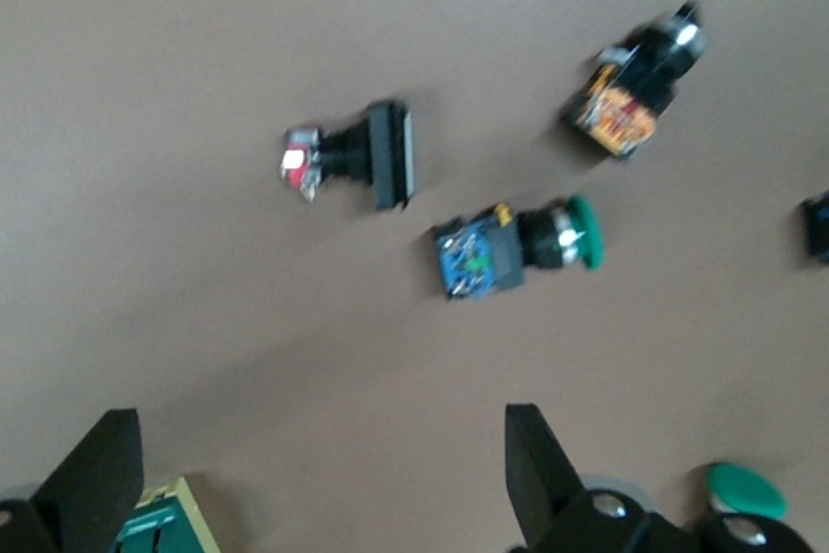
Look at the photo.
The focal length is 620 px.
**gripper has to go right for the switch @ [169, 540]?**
nope

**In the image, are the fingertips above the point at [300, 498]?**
Yep.

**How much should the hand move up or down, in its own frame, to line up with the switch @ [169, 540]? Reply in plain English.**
Should be 13.5 cm down.

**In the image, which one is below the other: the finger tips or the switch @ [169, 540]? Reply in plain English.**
The switch @ [169, 540] appears below the finger tips in the image.

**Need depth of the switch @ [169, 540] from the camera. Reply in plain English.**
Estimated at 31.4 cm.

